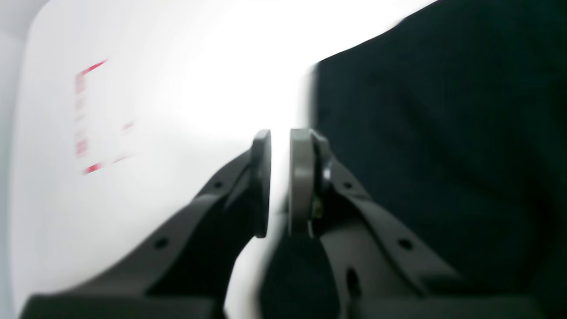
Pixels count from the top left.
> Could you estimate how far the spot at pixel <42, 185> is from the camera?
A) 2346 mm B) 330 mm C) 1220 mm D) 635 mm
B) 330 mm
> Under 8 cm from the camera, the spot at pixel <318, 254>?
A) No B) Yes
A) No
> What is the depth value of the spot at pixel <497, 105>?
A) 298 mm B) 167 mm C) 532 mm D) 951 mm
B) 167 mm
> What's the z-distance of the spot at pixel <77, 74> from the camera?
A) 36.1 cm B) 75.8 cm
A) 36.1 cm
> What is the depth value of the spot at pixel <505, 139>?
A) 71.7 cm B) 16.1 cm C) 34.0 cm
B) 16.1 cm
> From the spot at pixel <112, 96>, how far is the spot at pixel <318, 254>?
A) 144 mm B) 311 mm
B) 311 mm
